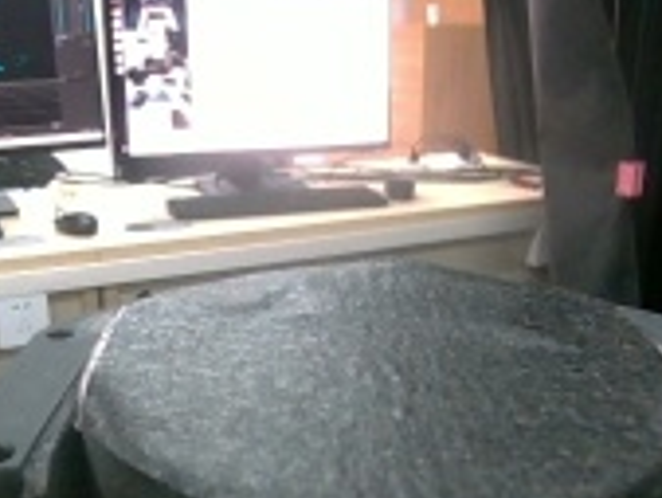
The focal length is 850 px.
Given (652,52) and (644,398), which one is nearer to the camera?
(644,398)

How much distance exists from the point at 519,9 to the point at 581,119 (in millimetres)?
434

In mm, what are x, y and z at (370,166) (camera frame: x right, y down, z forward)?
(87, -185, 1994)

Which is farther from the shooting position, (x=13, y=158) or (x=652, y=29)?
(x=13, y=158)

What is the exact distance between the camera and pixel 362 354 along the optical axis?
8.4 cm

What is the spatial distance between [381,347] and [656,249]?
60.44 inches

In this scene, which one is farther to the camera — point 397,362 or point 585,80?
point 585,80

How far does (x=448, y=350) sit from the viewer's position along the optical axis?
3.40 inches

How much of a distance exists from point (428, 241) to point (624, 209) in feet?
1.275

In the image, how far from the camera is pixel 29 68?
1630mm

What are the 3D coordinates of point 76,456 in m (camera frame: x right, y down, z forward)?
(-0.024, 0.019, 0.077)

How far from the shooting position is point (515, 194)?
6.027 feet

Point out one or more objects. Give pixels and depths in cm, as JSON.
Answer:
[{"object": "black-lidded jar", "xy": [393, 492], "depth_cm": 6.2}]

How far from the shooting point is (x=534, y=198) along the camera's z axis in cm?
182.0

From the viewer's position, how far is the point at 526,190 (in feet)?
6.193

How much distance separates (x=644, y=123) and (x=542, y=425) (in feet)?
4.748

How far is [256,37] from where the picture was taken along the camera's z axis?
5.749 ft

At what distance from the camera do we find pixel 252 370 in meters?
0.081
